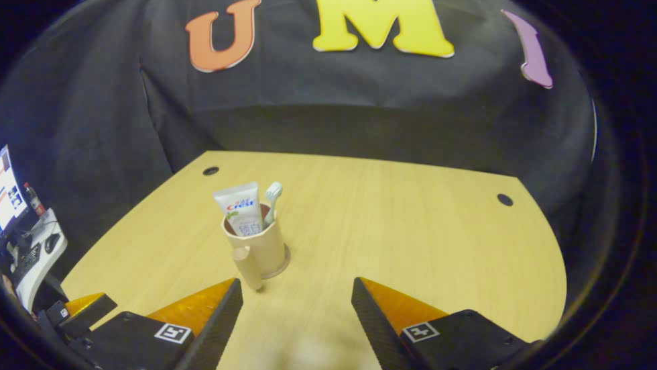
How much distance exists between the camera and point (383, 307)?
9.6cm

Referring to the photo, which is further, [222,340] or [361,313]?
[361,313]

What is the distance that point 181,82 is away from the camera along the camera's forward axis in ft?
1.534

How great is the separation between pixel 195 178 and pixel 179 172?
0.102m

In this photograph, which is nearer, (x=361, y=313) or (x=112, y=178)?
(x=361, y=313)

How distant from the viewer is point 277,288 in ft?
0.858

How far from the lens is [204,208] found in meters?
0.409

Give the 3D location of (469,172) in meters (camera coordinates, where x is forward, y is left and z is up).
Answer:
(0.519, -0.411, 0.043)

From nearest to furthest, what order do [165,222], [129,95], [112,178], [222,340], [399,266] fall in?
[222,340], [399,266], [165,222], [129,95], [112,178]

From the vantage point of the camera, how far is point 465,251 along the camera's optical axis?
30.2 centimetres

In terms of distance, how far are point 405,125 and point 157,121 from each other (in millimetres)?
752

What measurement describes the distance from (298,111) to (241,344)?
1.855ft

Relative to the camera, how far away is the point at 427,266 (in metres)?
0.287

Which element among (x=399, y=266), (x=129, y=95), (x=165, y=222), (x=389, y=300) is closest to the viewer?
(x=389, y=300)

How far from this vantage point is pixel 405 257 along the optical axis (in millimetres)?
307

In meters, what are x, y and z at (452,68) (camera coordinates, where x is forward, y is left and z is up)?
(0.363, -0.304, 0.305)

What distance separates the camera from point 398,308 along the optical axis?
0.094 metres

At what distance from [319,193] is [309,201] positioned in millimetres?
37

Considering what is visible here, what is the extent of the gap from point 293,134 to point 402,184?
325mm

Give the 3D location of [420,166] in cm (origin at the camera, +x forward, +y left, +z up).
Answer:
(54.9, -25.5, 5.9)

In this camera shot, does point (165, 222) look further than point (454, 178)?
No

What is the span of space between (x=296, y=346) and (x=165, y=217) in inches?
16.29

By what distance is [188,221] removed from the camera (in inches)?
14.59
